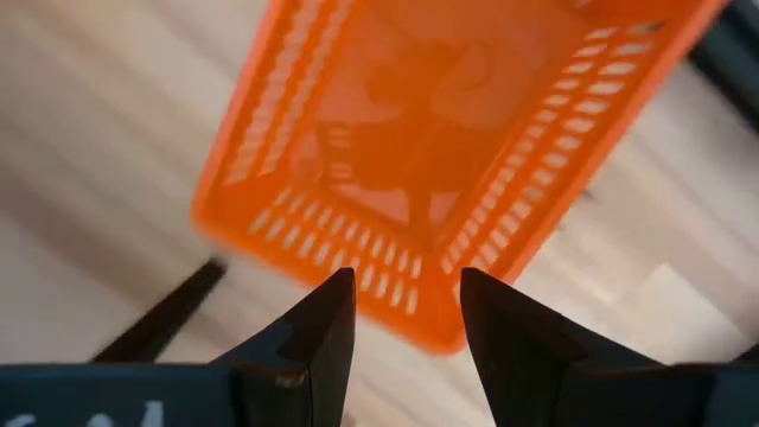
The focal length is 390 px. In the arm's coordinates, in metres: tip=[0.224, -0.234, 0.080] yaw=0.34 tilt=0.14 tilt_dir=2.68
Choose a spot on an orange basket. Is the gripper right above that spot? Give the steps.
Orange basket: pixel (451, 154)
Going straight down, the gripper lands at: (416, 206)
Error right in the image ≈ 0.017 m
Error up in the image ≈ 0.027 m
Image right, in the arm's axes = (cos(yaw), sin(yaw)) = (cos(0.34), sin(0.34)) = (0.943, 0.333)
Image up, in the arm's axes = (-sin(yaw), cos(yaw)) = (-0.333, 0.943)
Move = error right * image right + error up * image up = 0.017 * (0.943, 0.333) + 0.027 * (-0.333, 0.943) = (0.007, 0.031) m
Target = tip + move = (0.224, -0.234) + (0.007, 0.031) = (0.231, -0.203) m
Distance to move = sqrt(0.007^2 + 0.031^2) = 0.032 m
Lined up (within 0.02 m)? 0.032 >= 0.02, so no
